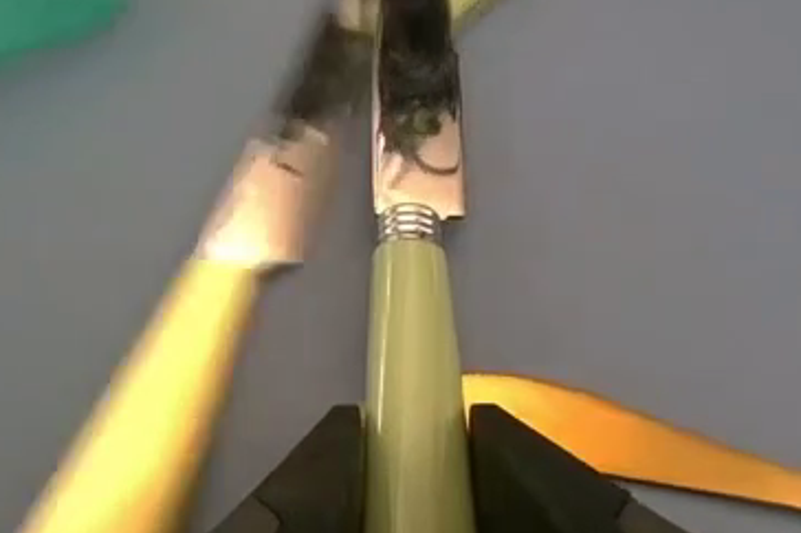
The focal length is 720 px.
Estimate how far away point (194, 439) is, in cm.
10.7
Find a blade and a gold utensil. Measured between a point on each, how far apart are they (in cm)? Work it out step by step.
Blade: pixel (419, 175), depth ≈ 12.3 cm
Gold utensil: pixel (630, 446), depth ≈ 11.3 cm
Gap in the image plane ≈ 5.5 cm
Depth gap = 12.3 - 11.3 = 1.0 cm
Total distance = √(gap in the image plane² + depth gap²) = √(5.5² + 1.0²) = 5.6 cm
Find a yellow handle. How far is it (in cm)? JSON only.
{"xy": [102, 527], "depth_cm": 9.8}
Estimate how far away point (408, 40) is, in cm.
13.9
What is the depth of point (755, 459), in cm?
11.7
